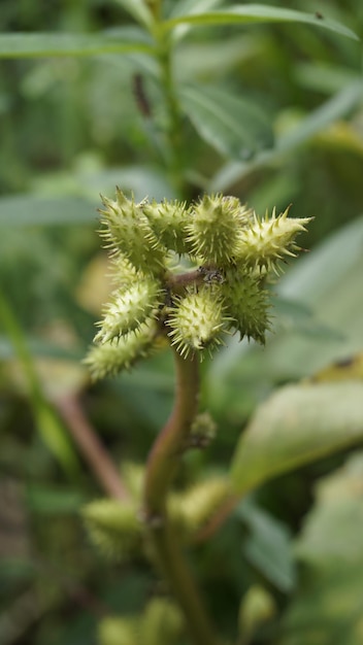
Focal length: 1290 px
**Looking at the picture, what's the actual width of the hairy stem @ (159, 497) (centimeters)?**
about 0.5 centimeters

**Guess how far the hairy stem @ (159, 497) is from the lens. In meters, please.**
about 0.332 meters

